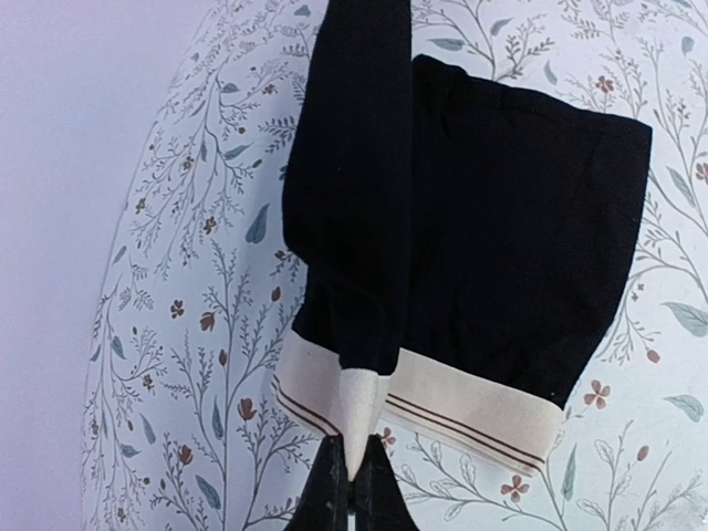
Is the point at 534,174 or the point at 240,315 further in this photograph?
the point at 240,315

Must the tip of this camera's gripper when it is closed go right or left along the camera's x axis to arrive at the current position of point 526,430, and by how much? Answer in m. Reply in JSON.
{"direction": "right", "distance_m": 0.087}

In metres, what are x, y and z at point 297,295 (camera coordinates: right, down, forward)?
(-0.035, 0.023, 0.240)

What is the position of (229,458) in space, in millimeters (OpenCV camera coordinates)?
(-83, 136, 225)

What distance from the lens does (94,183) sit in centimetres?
34.0

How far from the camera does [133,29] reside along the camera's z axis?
358 mm

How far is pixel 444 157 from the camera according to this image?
0.220 m

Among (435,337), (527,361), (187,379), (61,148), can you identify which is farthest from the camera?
(61,148)

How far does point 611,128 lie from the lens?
0.591 feet

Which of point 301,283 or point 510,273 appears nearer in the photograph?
point 510,273

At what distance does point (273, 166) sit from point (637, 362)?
0.907ft

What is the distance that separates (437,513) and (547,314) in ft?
0.391

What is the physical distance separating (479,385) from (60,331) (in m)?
0.382

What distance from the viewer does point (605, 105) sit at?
189 millimetres

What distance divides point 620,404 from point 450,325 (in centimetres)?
10.1

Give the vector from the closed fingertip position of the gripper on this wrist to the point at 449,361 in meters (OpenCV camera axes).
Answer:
(0.051, 0.001, 0.094)

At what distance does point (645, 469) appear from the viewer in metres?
0.128

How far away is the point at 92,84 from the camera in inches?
12.70

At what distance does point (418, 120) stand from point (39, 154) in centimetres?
35.7

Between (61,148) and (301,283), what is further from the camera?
(61,148)

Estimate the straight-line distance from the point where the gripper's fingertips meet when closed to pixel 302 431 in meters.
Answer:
0.132

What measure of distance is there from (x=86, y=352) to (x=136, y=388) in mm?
105

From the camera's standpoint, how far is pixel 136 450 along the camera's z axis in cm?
26.4

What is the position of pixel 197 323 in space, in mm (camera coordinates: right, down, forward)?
(-118, 49, 271)

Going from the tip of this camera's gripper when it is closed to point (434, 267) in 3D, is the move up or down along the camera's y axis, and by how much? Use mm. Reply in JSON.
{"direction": "up", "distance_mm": 48}

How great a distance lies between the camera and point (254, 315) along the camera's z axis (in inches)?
9.85

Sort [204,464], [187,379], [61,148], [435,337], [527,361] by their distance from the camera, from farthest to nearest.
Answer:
[61,148] > [187,379] > [204,464] > [435,337] > [527,361]
